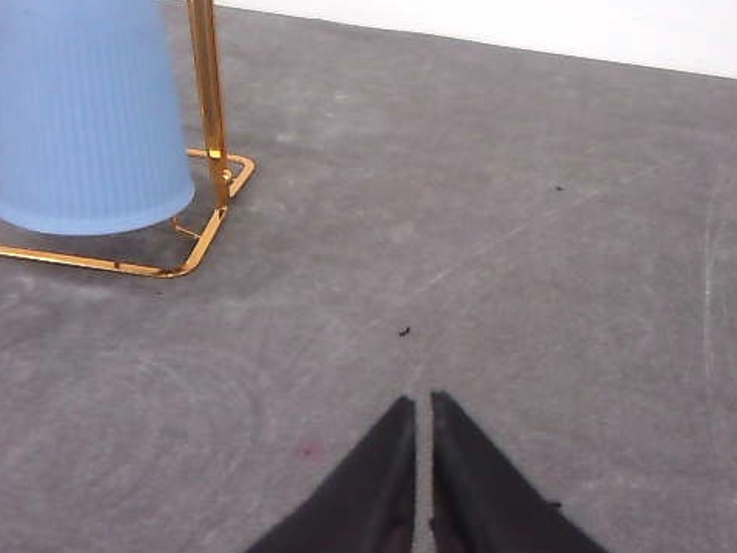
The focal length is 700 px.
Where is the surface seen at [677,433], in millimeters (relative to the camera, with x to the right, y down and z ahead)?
(124, 63, 274)

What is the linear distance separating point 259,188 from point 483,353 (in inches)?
7.09

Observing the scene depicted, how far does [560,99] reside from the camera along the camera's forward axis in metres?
0.566

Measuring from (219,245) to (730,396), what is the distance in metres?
0.252

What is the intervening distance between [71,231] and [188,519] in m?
0.125

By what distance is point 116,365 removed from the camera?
0.292 m

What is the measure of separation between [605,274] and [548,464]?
138 mm

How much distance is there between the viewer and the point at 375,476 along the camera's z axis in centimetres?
9.3

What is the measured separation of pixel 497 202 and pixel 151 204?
0.681 feet

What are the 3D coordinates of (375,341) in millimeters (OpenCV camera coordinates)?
(3, 29, 311)

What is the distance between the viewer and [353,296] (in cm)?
33.6

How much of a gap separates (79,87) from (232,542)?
0.561 feet

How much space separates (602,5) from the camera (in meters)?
0.636

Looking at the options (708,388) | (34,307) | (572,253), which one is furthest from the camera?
(572,253)

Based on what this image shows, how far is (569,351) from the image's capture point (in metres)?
0.311

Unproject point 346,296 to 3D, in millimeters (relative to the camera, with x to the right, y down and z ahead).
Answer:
(-11, 10, 336)

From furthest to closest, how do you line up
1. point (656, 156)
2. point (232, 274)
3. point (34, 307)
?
point (656, 156)
point (232, 274)
point (34, 307)

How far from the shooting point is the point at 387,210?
0.404 m

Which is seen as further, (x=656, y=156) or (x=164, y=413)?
(x=656, y=156)

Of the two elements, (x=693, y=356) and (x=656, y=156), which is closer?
(x=693, y=356)

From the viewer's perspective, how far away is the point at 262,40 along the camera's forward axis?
63.5cm

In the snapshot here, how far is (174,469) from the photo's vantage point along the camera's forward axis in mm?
252
